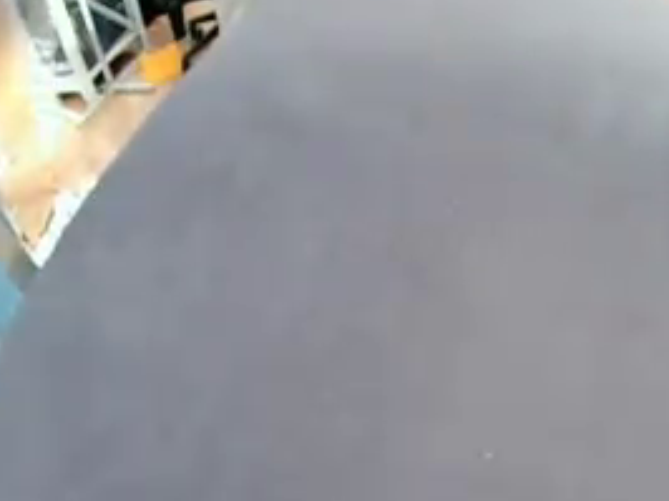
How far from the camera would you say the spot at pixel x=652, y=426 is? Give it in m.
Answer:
0.307
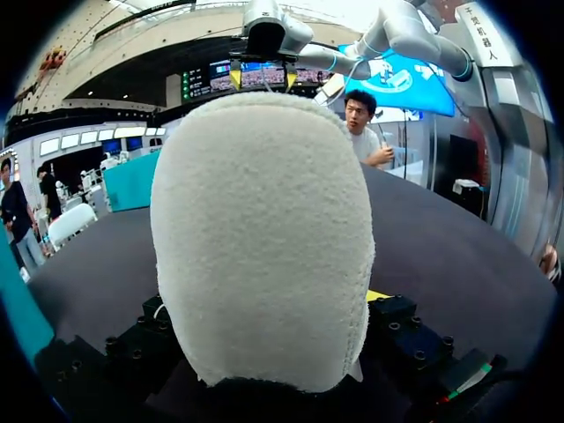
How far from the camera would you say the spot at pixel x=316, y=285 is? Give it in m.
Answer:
0.041
